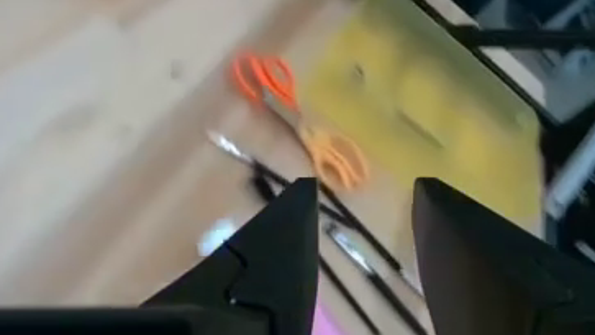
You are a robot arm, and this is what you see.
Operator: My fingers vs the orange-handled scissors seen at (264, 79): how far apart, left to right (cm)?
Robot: left by 6.6
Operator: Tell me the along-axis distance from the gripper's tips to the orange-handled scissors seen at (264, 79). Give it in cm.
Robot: 36.9
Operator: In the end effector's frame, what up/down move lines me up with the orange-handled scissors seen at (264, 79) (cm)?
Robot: down by 8.4
